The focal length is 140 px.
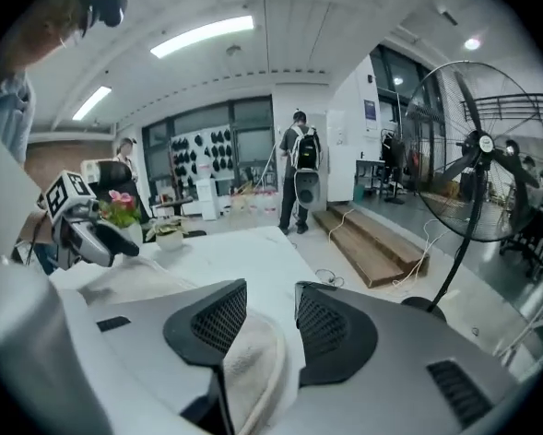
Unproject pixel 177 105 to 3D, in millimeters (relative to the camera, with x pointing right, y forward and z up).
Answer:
(-2162, 2287, 2563)

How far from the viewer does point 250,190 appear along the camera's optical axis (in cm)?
285.8

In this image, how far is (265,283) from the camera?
0.646 ft

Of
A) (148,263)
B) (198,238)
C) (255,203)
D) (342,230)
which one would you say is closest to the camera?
(148,263)

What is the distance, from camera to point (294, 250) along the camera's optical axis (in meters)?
0.275

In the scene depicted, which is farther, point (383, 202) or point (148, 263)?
point (383, 202)

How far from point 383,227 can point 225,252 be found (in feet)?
6.236

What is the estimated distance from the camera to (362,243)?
137.7 cm

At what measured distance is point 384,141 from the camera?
236.7 centimetres

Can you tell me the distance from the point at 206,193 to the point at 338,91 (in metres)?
3.429

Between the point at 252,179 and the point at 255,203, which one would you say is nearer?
the point at 255,203

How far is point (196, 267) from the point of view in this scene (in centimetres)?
23.2

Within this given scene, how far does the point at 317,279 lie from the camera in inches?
7.71

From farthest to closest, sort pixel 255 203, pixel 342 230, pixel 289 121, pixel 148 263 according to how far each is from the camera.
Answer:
pixel 255 203 > pixel 289 121 > pixel 342 230 > pixel 148 263

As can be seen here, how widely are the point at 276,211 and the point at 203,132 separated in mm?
2529

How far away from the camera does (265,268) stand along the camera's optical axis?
22.9cm

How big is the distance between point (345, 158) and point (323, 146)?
0.451 meters

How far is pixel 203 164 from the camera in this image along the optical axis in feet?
8.124

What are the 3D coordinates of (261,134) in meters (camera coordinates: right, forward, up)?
(-0.223, 2.787, 1.844)

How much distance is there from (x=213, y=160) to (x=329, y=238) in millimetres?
2926

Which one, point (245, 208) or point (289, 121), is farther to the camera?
point (245, 208)

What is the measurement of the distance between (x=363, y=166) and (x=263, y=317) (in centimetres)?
324.2

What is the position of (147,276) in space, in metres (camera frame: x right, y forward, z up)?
(-0.233, 0.199, -0.112)
